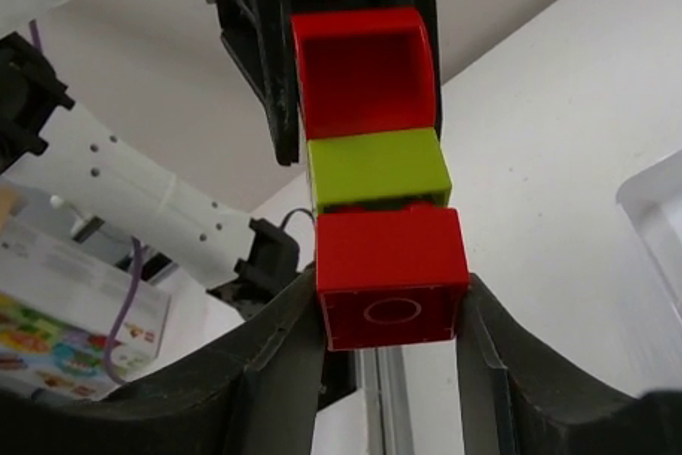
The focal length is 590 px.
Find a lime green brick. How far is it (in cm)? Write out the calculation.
Location: (390, 167)
Edge pixels: (310, 173), (444, 166)
Span in the image = √((444 − 310)² + (173 − 166)²) = 134 px
Actual span ≈ 3.1 cm
Depth = focal length × actual span / span in the image = 590 × 3.1 / 134 = 13.6 cm
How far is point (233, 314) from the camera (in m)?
0.789
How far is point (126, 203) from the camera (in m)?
0.467
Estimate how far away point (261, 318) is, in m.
0.107
